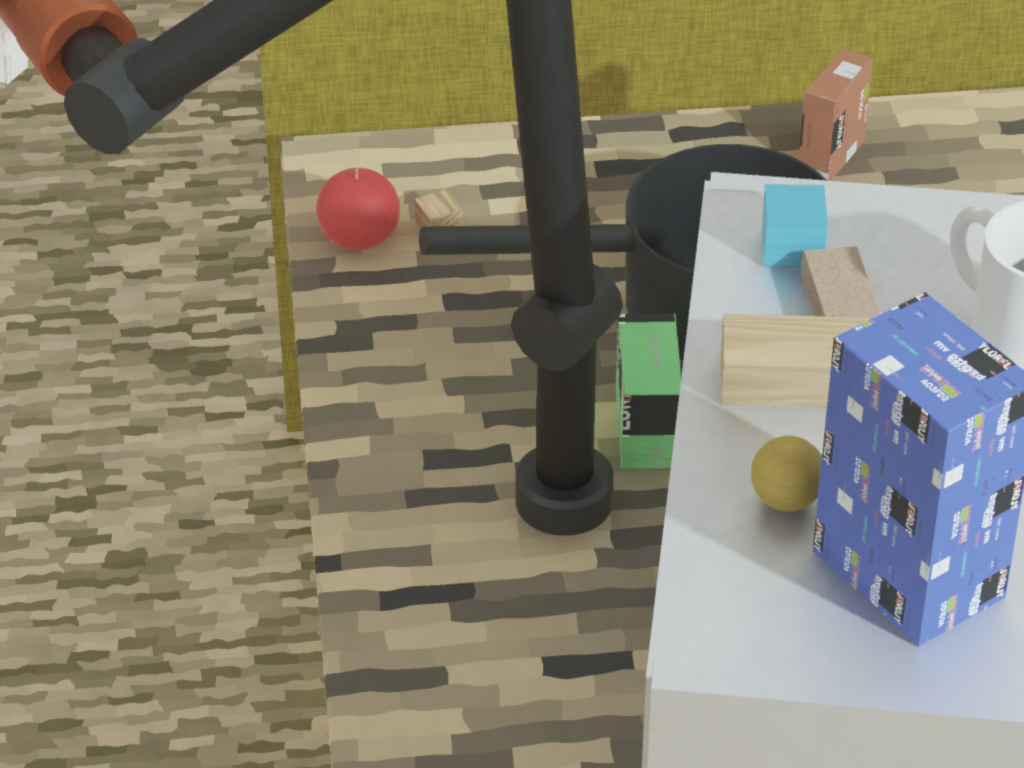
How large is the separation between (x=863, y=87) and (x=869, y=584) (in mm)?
926

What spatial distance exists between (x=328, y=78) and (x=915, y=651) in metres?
1.376

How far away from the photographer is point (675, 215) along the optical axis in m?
2.342

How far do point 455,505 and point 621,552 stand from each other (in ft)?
0.433

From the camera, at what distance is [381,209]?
2.325m

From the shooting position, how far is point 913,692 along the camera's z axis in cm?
152.9

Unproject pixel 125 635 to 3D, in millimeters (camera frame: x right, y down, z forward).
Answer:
(-387, 252, 2877)

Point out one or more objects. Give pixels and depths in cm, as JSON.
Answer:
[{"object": "mug", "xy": [995, 275], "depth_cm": 166.8}, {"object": "box", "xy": [837, 283], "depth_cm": 174.9}]

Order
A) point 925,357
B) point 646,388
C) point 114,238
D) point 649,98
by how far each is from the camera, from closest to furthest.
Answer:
point 925,357 → point 646,388 → point 649,98 → point 114,238

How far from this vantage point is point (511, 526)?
2.124 meters

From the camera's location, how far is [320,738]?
2.777 m

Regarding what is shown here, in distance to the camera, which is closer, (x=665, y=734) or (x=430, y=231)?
(x=665, y=734)

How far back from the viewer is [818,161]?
2415 mm

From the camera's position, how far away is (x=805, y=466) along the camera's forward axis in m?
1.604

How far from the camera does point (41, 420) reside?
3.112 meters

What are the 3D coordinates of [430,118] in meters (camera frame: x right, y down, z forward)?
(-0.081, -0.262, 2.838)

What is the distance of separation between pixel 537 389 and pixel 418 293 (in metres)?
0.292

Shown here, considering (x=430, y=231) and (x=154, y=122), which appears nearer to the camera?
(x=154, y=122)
